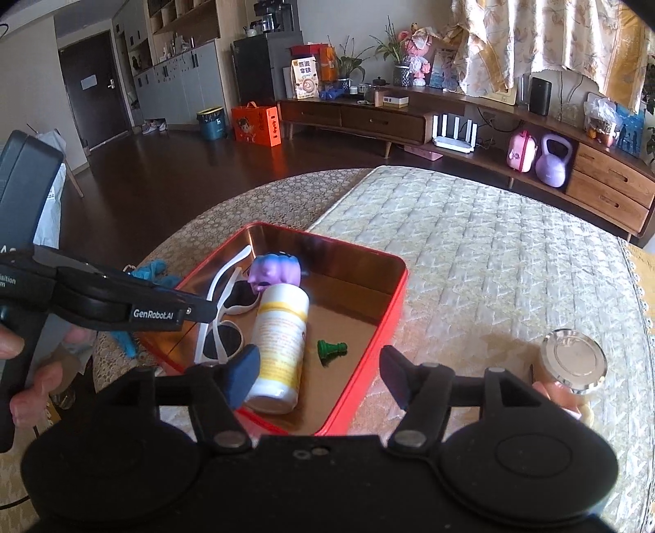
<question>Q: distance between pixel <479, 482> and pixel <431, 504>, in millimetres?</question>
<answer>10</answer>
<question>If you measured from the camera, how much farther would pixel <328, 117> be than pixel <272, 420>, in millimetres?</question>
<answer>1621</answer>
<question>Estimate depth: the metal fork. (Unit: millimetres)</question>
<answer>Not in frame</answer>
